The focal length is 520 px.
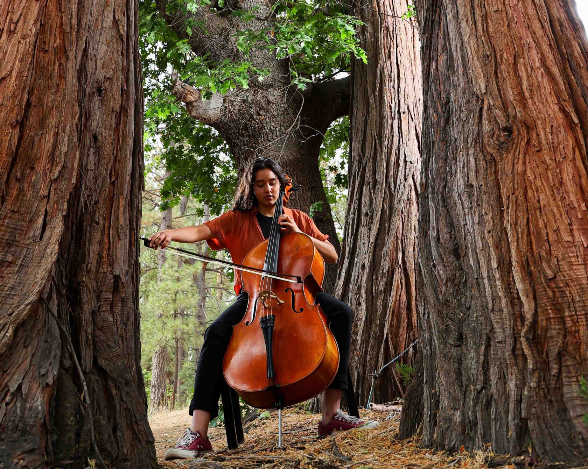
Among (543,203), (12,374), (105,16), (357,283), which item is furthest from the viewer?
(357,283)

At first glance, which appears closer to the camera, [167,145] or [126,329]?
[126,329]

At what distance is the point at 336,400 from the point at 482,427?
119 cm

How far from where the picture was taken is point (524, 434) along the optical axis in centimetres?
192

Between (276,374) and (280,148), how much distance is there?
3.44 m

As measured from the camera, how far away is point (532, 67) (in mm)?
2135

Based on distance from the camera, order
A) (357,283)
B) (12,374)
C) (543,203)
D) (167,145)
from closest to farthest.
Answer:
(12,374) → (543,203) → (357,283) → (167,145)

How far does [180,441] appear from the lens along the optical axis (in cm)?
281

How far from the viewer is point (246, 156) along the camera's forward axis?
5805mm

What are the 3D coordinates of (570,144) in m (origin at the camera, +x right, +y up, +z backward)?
(1.07, 0.35, -2.03)

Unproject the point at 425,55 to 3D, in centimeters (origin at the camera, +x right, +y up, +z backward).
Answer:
(67, 91, -267)

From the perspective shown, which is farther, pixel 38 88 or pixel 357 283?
pixel 357 283

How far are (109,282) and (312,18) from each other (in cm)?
461

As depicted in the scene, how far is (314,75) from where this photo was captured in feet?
21.6

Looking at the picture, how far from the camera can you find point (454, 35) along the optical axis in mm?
2424

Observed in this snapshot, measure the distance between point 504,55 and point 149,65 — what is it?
6232mm

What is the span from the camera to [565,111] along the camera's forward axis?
207cm

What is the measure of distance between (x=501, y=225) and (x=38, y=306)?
1.77 metres

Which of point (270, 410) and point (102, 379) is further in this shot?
point (270, 410)

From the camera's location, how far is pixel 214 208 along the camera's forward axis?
776cm

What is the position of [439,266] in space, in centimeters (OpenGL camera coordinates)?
(66, -14, -238)

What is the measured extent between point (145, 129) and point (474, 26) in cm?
497

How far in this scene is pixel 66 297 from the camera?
2035 millimetres
